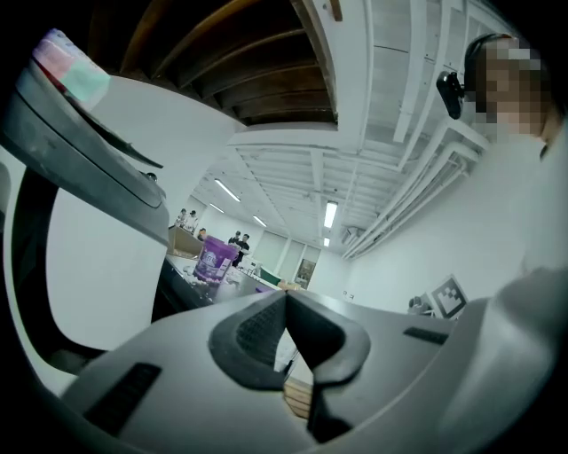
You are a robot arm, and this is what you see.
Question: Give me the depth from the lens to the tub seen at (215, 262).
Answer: 0.496 meters.

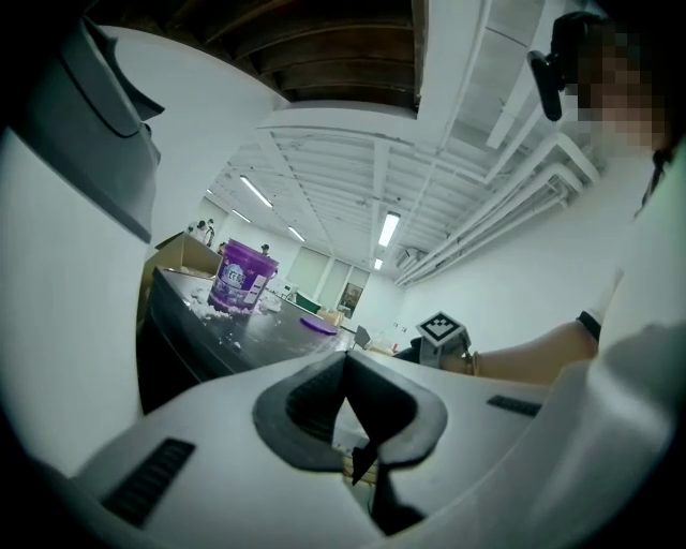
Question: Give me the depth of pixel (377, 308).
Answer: 4.452 meters.

